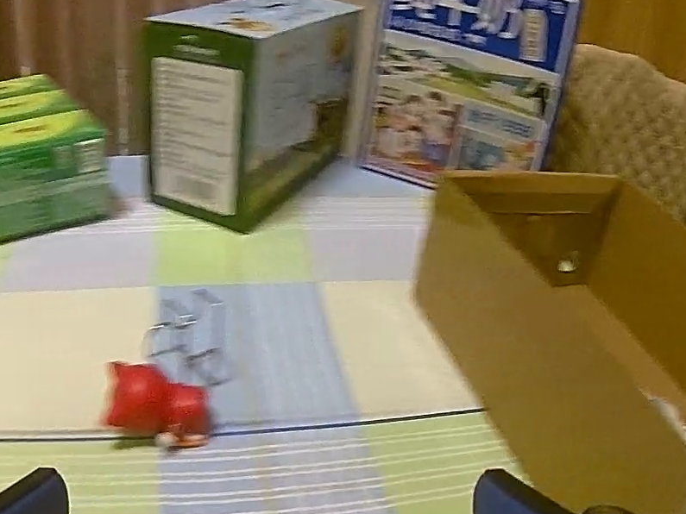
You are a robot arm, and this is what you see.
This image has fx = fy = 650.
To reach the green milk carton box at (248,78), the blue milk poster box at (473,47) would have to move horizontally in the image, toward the left.
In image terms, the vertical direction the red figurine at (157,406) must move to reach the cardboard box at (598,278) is up.
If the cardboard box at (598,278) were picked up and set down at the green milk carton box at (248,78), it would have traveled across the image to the left.
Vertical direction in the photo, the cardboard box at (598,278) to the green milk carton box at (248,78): up.
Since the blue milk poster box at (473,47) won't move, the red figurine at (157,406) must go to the right in the image to meet it.
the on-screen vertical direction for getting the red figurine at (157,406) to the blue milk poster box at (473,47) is up
